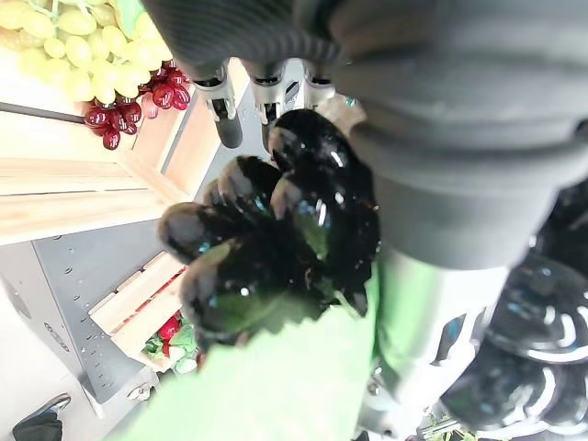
In terms of depth, which comes first from the camera: the surface at <311, 424> or the surface at <136, 76>?
It looks like the surface at <311, 424> is nearer.
depth of the surface at <128, 189>
I'd say 36.2 centimeters.
Which is nearer to the camera, would you say: the surface at <362, 383> or the surface at <81, 33>?
It looks like the surface at <362, 383> is nearer.
between the surface at <493, 399> and the surface at <84, 335> which is further from camera
The surface at <84, 335> is farther.
What's the straight distance from the surface at <128, 189> over to the surface at <311, 424>?
approx 37.4 centimeters
